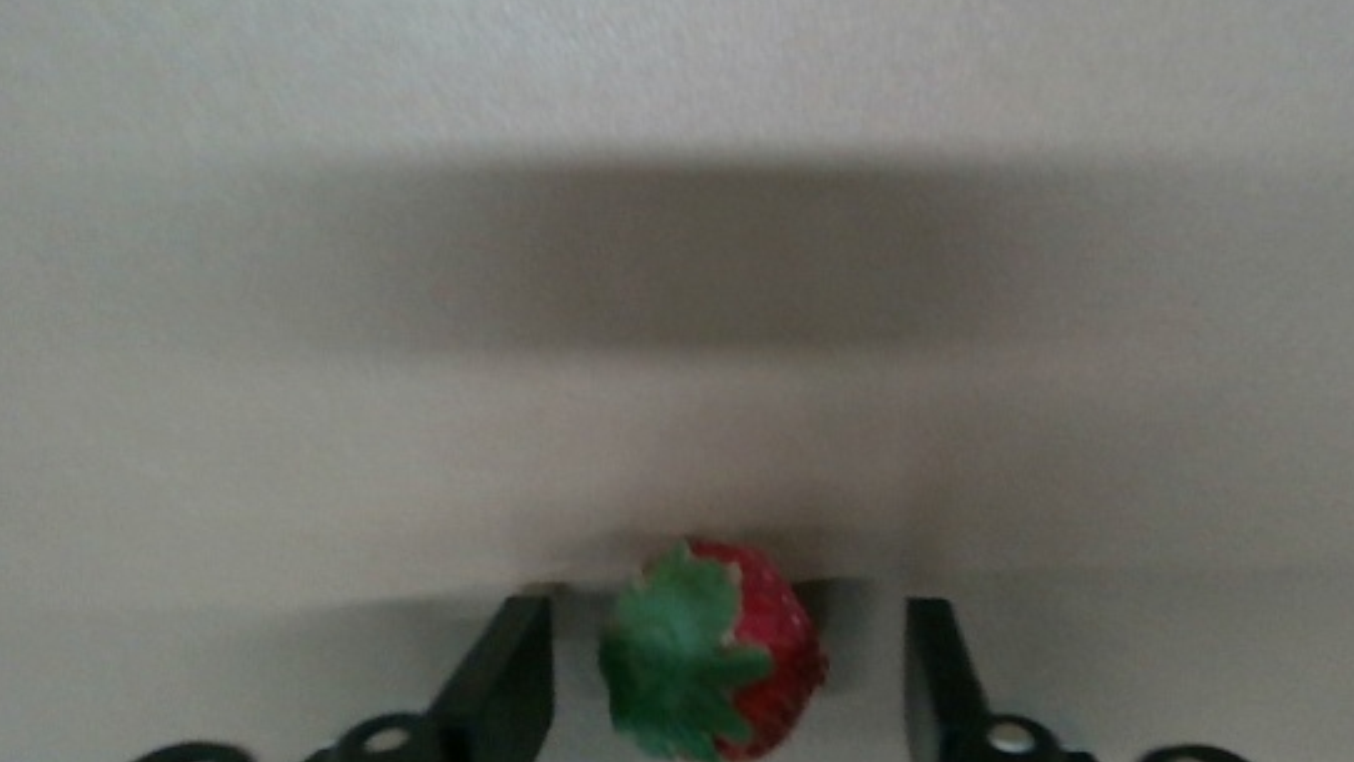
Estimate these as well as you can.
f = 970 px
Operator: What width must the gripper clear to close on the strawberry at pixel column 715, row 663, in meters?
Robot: 0.030 meters
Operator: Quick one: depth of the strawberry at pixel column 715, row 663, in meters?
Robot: 0.134 meters
